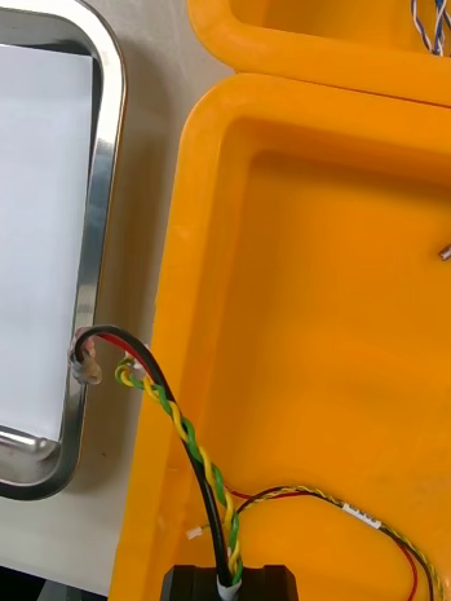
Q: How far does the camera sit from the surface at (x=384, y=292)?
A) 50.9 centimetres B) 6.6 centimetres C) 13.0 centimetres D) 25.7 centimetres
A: D
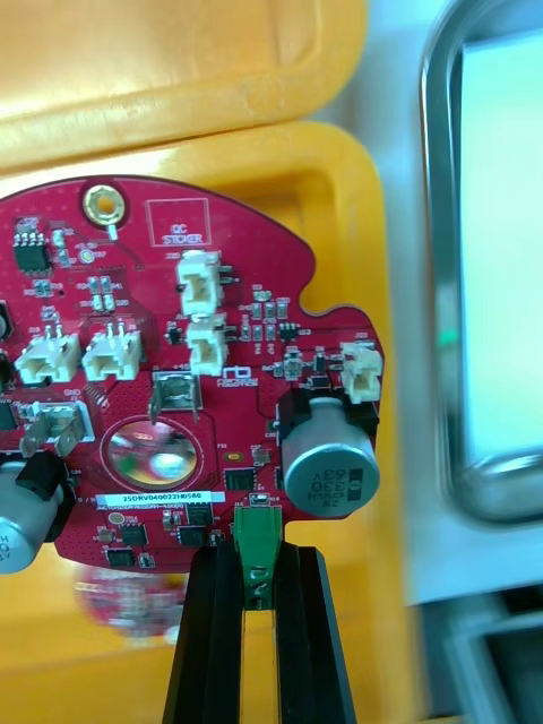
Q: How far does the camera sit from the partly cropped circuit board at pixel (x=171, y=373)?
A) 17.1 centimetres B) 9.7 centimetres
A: B
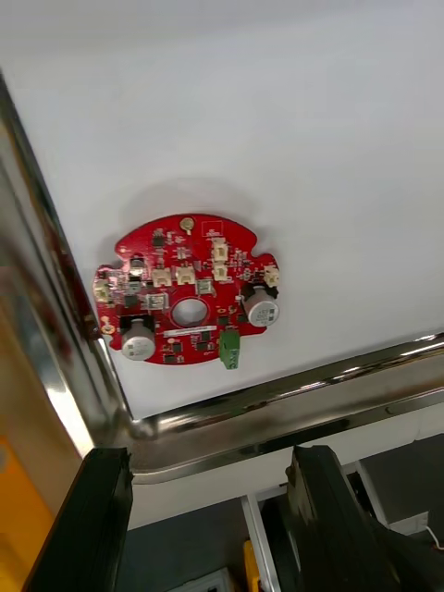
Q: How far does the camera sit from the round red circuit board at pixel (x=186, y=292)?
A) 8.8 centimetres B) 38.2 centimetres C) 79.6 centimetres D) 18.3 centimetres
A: D
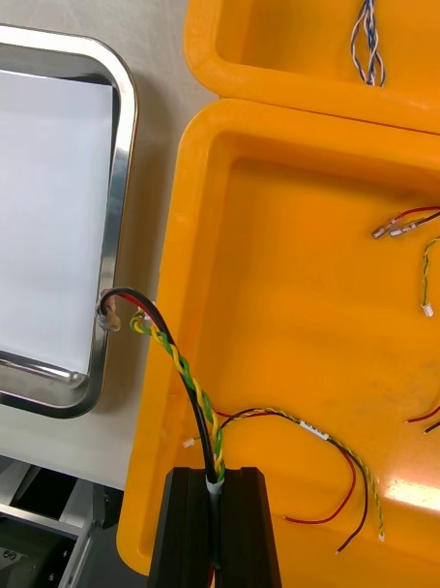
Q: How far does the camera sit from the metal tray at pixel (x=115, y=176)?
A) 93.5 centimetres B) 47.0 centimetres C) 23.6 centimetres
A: C
